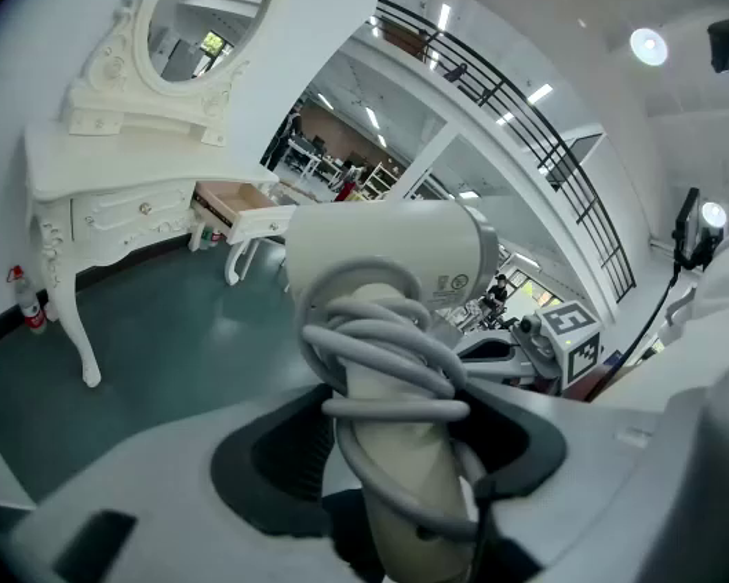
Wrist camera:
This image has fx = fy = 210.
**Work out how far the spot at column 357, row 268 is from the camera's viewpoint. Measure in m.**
0.11m

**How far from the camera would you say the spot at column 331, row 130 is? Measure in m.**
5.19m

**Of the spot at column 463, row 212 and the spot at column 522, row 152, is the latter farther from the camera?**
Yes

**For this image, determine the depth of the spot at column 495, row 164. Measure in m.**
2.44m

